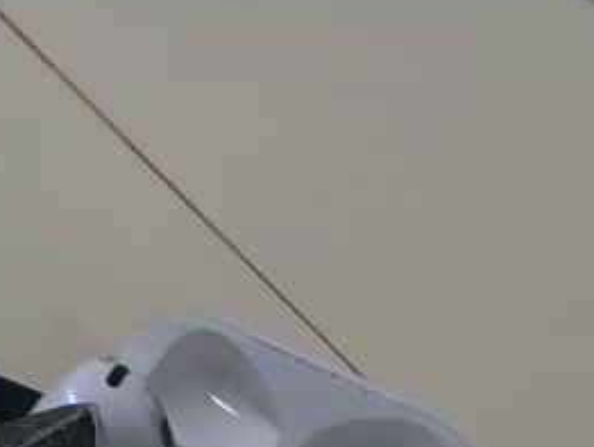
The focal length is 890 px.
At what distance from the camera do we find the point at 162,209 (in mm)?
384

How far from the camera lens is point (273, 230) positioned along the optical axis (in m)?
0.388

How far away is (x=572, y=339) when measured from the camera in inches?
14.19

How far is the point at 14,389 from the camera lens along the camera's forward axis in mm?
148

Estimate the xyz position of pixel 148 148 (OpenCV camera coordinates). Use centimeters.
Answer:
(-6.9, -3.3, 42.0)

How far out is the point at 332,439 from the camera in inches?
4.83

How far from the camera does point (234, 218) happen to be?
15.29 inches

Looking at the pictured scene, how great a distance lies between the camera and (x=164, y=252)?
1.186 ft

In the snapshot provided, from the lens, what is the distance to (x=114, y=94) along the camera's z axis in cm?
45.3

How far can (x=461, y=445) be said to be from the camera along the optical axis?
4.62 inches
